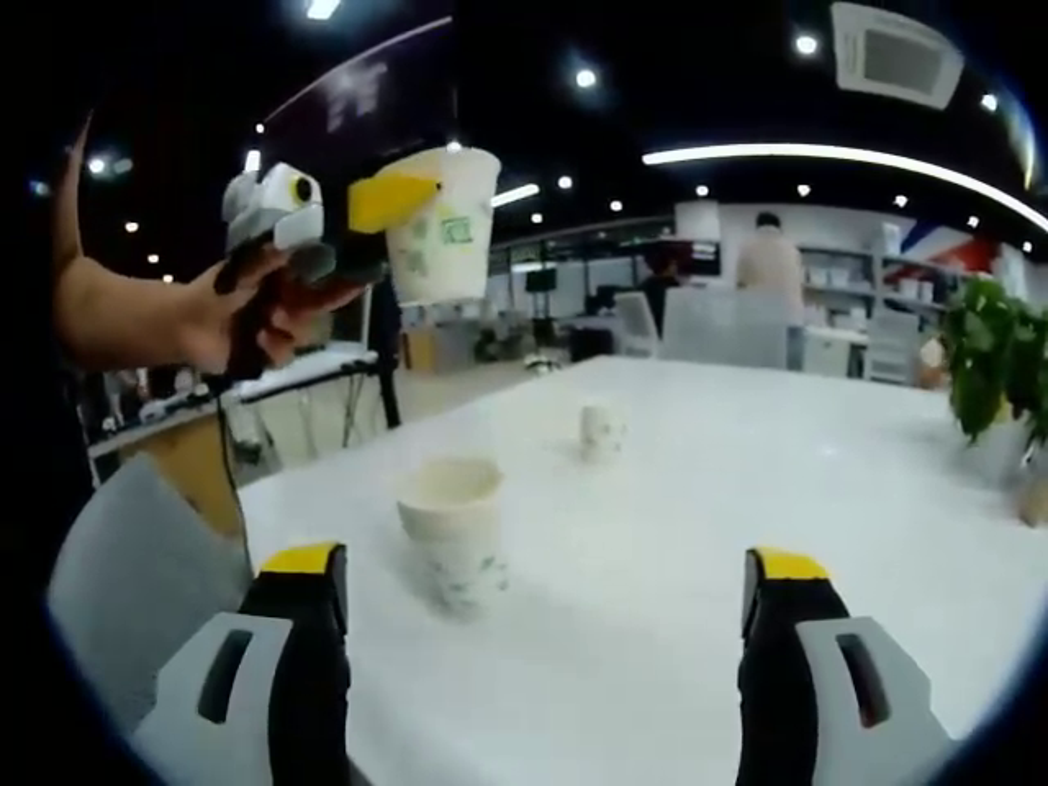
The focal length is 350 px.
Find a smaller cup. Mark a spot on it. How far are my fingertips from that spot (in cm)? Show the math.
Where the fingertips would meet: pixel (569, 540), depth ≈ 12.8 cm
Smaller cup: pixel (601, 421), depth ≈ 42.3 cm
Forward = object depth − fingertip depth = 42.3 − 12.8 = 29.5 cm
Right of the fingertips ≈ 6.4 cm
Down from the fingertips ≈ -2.7 cm
Distance = √(forward² + right² + down²) = √(29.5² + 6.4² + (-2.7)²) = 30.3 cm
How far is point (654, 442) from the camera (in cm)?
50.4
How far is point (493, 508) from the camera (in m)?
0.199
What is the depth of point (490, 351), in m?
5.875
